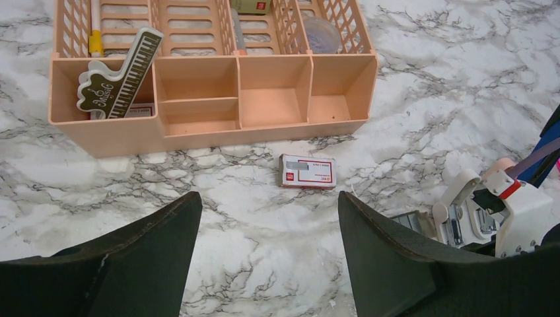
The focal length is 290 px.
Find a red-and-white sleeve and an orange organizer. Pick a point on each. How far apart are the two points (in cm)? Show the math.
Red-and-white sleeve: at (308, 172), depth ≈ 34.6 cm
Orange organizer: at (212, 125), depth ≈ 34.0 cm
Offset across the image ≈ 12.7 cm
Depth offset = 34.6 - 34.0 = 0.6 cm
Total distance = √(offset across the image² + depth offset²) = √(12.7² + 0.6²) = 12.7 cm
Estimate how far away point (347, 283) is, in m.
0.332
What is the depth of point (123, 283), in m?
0.075
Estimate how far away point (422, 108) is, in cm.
43.9
